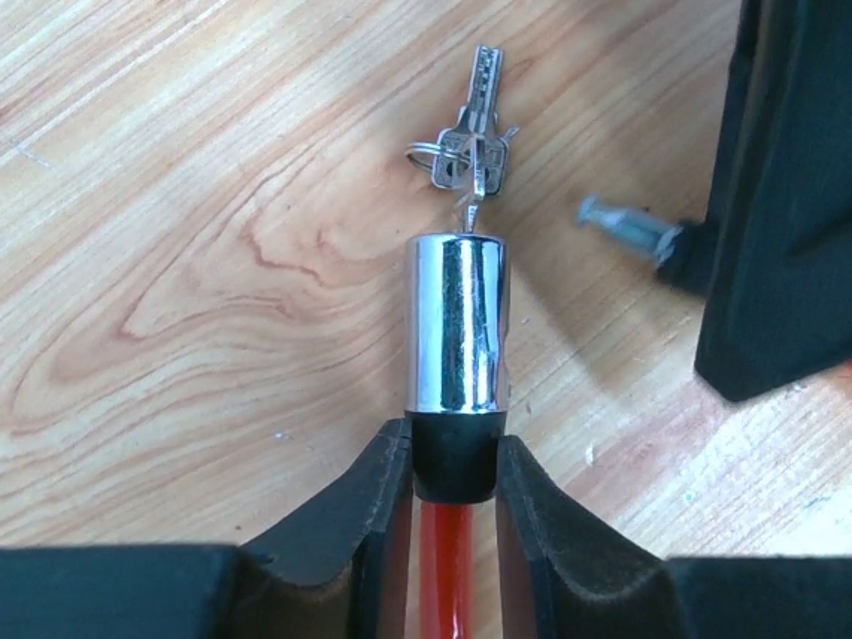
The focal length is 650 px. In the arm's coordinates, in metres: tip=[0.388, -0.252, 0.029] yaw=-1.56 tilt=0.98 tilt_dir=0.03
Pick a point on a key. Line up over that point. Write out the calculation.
Key: at (478, 115)
Spot straight below the gripper: (457, 445)
Gap right in the image: about 0.003 m
Gap up in the image: about 0.084 m
Image right, in the arm's axes = (cos(yaw), sin(yaw)) = (cos(-1.56), sin(-1.56)) = (0.011, -1.000)
Image up, in the arm's axes = (-sin(yaw), cos(yaw)) = (1.000, 0.011)
Move = gap right * image right + gap up * image up = 0.003 * (0.011, -1.000) + 0.084 * (1.000, 0.011) = (0.084, -0.002) m
Goal = tip + move = (0.388, -0.252) + (0.084, -0.002) = (0.472, -0.254) m
Distance to move = sqrt(0.084^2 + (-0.002)^2) = 0.084 m
Already lined up (within 0.02 m)? 0.084 >= 0.02, so no
